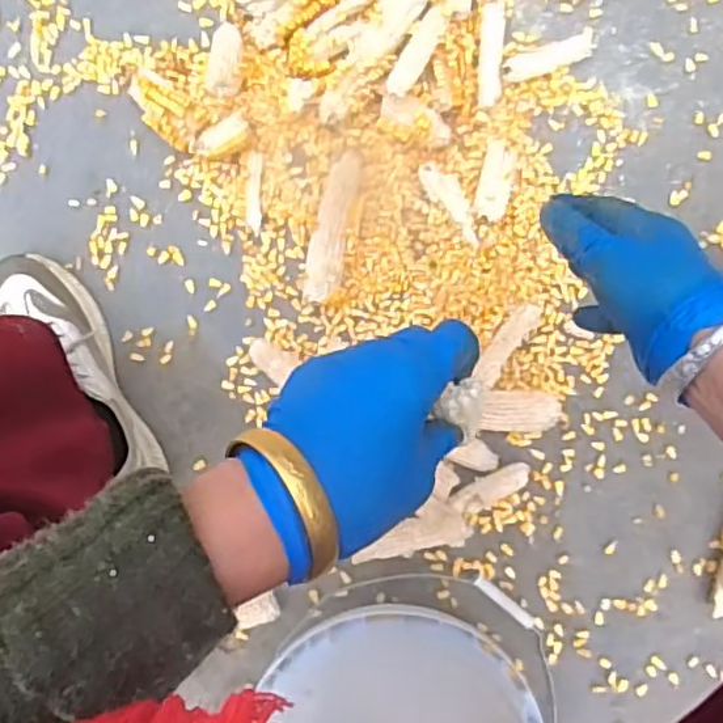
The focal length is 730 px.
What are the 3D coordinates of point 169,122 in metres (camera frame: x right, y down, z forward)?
(-0.183, -0.228, 0.701)

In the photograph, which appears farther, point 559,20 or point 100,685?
point 559,20

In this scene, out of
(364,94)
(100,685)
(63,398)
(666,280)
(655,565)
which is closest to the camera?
(100,685)

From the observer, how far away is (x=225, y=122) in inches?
28.07

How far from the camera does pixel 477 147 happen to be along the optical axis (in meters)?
0.724

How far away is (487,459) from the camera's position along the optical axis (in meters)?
0.740

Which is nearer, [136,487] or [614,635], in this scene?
[136,487]

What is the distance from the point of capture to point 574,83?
722mm

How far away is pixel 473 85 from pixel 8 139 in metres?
0.459

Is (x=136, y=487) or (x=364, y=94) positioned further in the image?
(x=364, y=94)

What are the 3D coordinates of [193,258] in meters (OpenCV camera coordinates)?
(-0.168, -0.103, 0.734)

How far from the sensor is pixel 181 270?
28.92 inches

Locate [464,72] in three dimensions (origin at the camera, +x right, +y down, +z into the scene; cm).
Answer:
(10.0, -28.0, 71.2)

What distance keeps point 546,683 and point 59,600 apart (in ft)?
2.111

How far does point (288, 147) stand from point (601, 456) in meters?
0.441

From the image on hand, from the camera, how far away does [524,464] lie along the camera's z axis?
735 millimetres

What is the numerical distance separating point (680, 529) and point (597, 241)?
0.482 meters

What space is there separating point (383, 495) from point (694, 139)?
601 millimetres

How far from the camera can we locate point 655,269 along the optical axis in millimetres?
347

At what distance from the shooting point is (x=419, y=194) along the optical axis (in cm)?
72.2

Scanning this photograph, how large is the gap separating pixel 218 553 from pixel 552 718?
624mm

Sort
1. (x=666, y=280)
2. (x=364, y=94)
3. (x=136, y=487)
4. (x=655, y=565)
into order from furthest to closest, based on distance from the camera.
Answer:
(x=655, y=565) → (x=364, y=94) → (x=666, y=280) → (x=136, y=487)

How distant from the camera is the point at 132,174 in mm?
732
